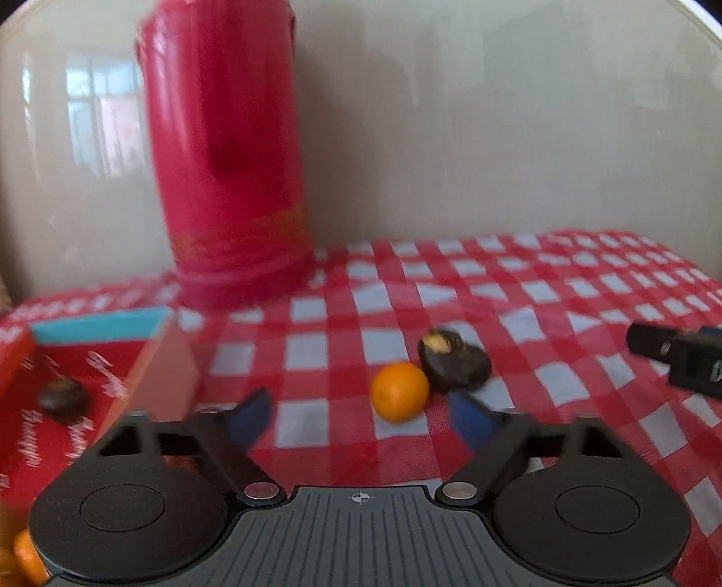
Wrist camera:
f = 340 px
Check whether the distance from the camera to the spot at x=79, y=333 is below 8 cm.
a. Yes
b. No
b
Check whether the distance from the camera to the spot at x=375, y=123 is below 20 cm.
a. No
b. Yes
a
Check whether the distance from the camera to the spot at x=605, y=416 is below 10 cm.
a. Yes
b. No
b
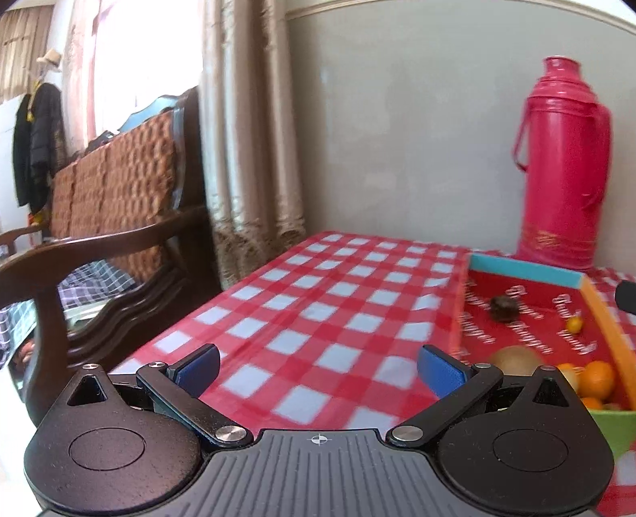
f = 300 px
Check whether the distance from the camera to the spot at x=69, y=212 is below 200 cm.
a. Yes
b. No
a
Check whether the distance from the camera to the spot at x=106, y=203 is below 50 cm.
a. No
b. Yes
a
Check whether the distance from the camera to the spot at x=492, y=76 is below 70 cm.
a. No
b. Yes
b
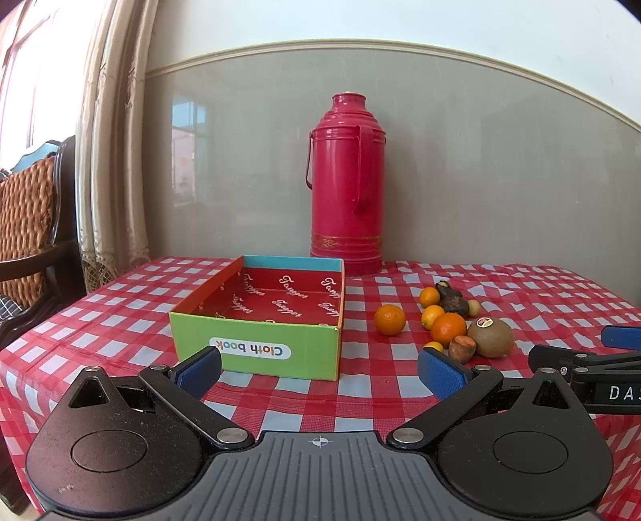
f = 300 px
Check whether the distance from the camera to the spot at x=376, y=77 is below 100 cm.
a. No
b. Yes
b
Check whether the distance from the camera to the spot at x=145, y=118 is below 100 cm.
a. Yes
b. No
a
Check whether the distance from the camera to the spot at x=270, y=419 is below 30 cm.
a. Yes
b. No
a
